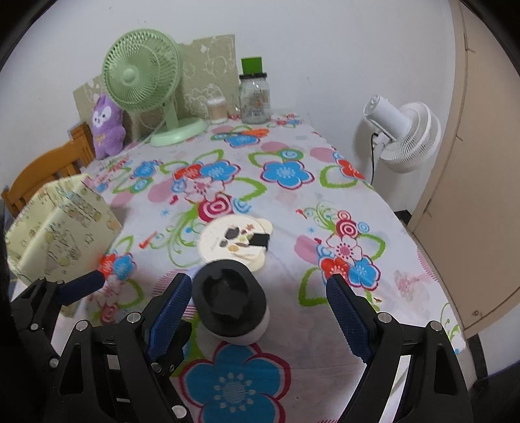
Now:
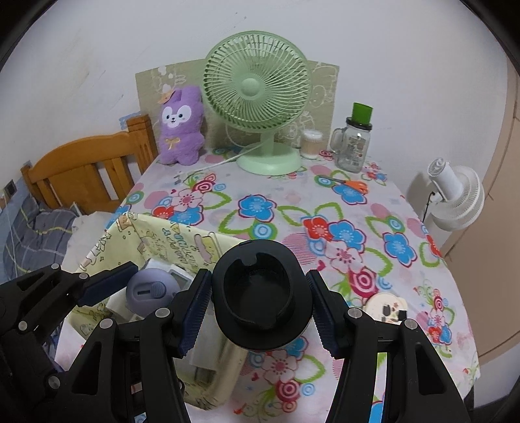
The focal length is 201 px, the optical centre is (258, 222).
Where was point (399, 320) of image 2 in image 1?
[250, 244]
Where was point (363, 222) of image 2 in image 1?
[244, 158]
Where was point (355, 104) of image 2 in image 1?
[242, 60]
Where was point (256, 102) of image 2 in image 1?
[136, 85]
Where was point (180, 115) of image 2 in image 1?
[103, 116]
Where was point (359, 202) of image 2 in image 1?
[249, 144]
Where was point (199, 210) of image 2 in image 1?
[106, 183]
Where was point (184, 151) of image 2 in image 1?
[109, 144]
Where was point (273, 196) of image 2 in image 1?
[164, 158]
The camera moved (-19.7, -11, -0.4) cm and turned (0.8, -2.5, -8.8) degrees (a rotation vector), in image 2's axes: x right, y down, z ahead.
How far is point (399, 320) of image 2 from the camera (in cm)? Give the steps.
Match in image 1: (250, 244)
Lens distortion: too large to triangulate
Depth by eye ≈ 20.2 cm
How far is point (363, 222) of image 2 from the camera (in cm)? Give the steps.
Match in image 1: (244, 158)
Lens distortion: too large to triangulate
Depth by eye ≈ 35.1 cm
